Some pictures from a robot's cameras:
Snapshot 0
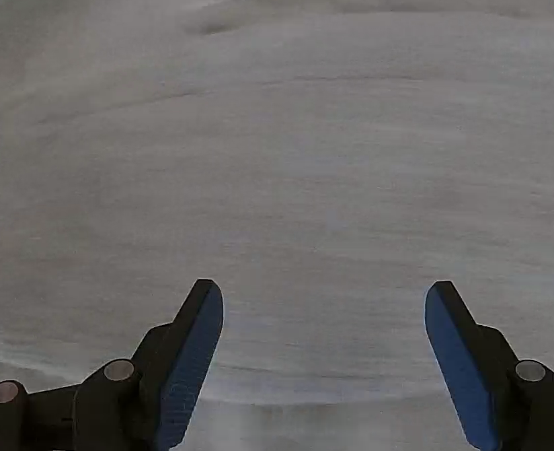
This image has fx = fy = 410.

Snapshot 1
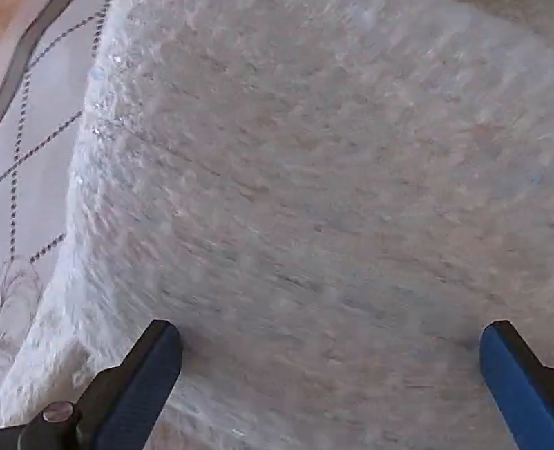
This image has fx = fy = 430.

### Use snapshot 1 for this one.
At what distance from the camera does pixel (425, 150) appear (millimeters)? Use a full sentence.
The depth of pixel (425, 150) is 132 millimetres.

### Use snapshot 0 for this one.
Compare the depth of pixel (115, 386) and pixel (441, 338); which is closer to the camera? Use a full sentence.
Weighing pixel (115, 386) against pixel (441, 338) for camera distance, the nearer is pixel (115, 386).

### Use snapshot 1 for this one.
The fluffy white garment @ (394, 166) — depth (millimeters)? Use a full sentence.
The fluffy white garment @ (394, 166) appears at a camera distance of 132 millimetres.

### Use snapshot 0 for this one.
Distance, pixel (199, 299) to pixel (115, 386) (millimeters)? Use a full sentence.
The estimated distance from pixel (115, 386) to pixel (199, 299) is 40 millimetres.

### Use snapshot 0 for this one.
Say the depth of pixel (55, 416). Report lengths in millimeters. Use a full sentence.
The camera sees pixel (55, 416) at a depth of 73 millimetres.

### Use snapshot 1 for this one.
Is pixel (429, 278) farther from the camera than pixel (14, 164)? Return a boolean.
False

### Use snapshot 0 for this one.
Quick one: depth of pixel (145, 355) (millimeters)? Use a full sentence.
Pixel (145, 355) appears at a camera distance of 90 millimetres.

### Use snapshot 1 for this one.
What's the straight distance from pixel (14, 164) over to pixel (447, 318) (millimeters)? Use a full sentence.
The real-world distance between pixel (14, 164) and pixel (447, 318) is approximately 232 millimetres.

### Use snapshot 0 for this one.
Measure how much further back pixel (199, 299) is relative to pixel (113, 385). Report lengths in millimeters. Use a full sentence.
The depth gap between pixel (113, 385) and the farther pixel (199, 299) is 35 millimetres.

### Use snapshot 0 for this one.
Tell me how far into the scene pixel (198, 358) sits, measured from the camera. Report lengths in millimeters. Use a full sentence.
From the lens, pixel (198, 358) is about 102 millimetres away.

